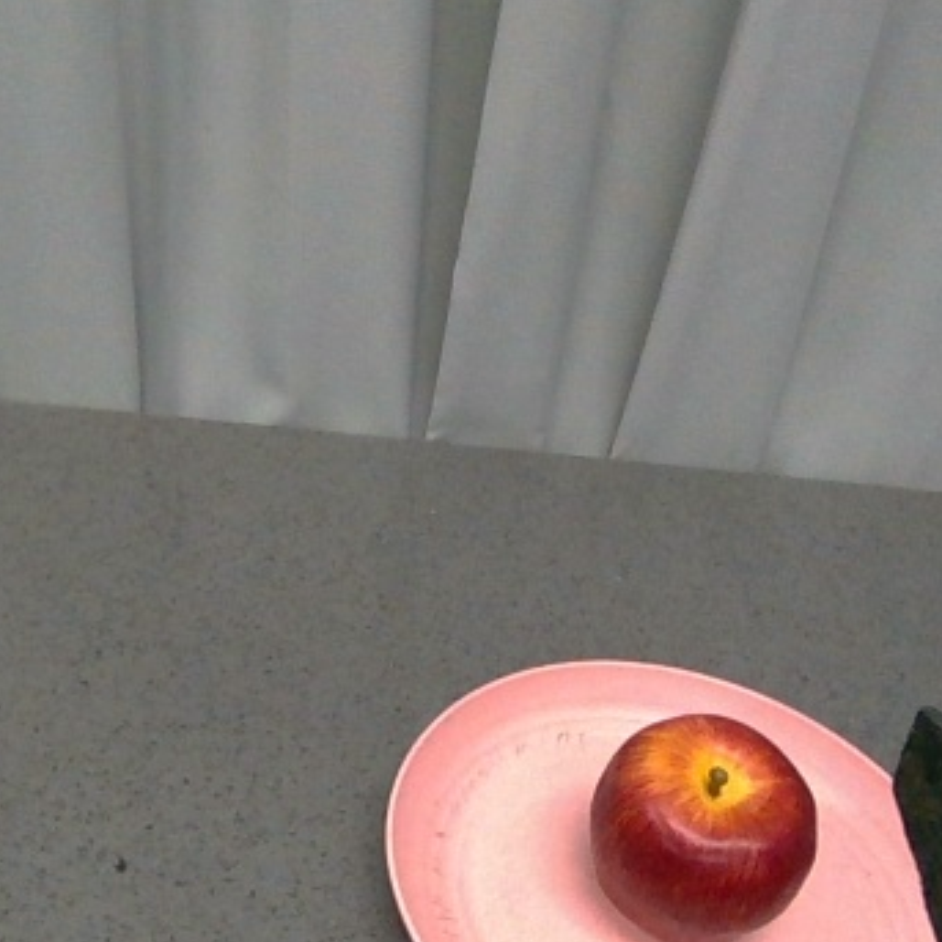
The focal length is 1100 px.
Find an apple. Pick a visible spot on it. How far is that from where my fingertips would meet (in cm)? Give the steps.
Where the fingertips would meet: pixel (442, 740), depth ~ 10.2 cm
Apple: pixel (701, 811), depth ~ 38.6 cm
Forward = object depth - fingertip depth = 38.6 - 10.2 = 28.4 cm
Right of the fingertips ~ 12.0 cm
Down from the fingertips ~ 7.7 cm
Straight-line distance = sqrt(forward**2 + right**2 + down**2) = sqrt(28.4**2 + 12.0**2 + 7.7**2) = 31.8 cm
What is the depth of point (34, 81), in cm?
65.6
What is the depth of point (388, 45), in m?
0.623
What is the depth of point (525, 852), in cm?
44.8
